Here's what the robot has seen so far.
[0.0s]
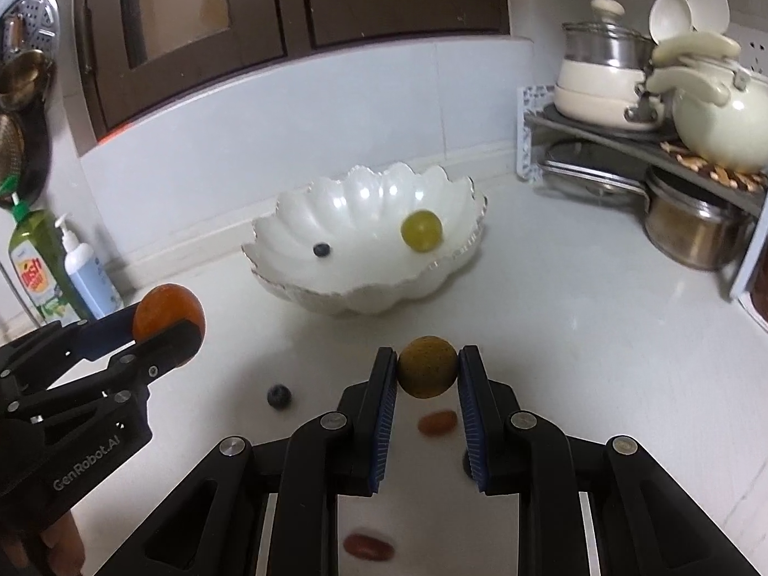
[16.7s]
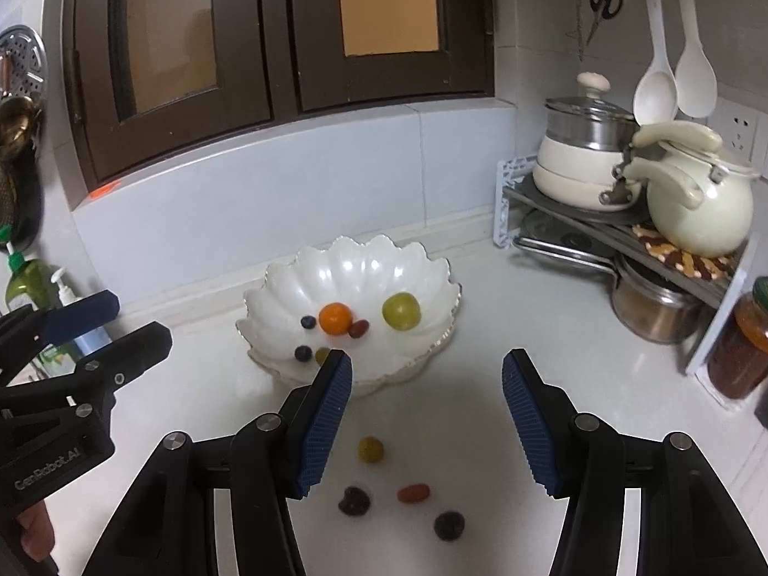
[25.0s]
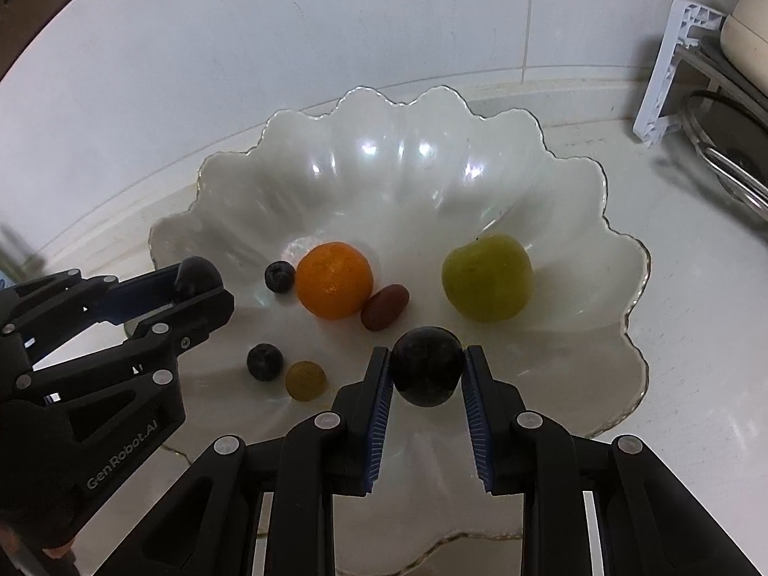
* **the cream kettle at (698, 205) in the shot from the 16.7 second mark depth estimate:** 0.251m
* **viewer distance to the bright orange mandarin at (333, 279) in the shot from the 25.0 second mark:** 0.179m
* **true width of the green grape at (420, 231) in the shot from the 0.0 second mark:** 0.049m
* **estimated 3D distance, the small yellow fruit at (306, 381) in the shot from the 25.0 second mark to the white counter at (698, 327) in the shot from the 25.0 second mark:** 0.263m
